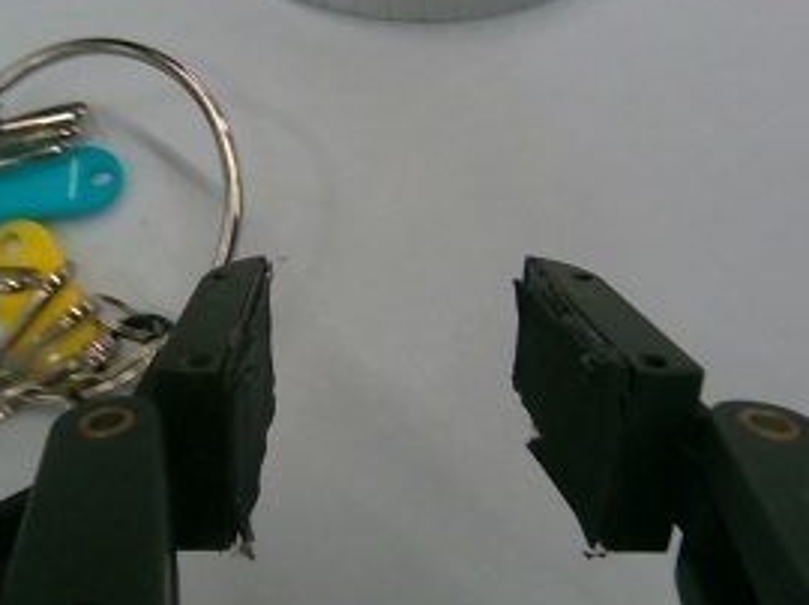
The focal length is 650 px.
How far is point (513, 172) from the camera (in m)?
0.179
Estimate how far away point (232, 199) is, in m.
0.168
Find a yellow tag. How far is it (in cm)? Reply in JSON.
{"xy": [22, 247], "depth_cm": 16.6}
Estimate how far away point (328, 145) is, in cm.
18.2
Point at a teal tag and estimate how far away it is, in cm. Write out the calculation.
Position in the image: (64, 187)
Edge pixels: (27, 166), (39, 216)
Size in pixels = √((39 − 27)² + (216 − 166)²) = 51 px
Actual size ≈ 1.4 cm
Distance from the camera = focal length × actual size / size in pixels = 650 × 1.4 / 51 = 17.8 cm
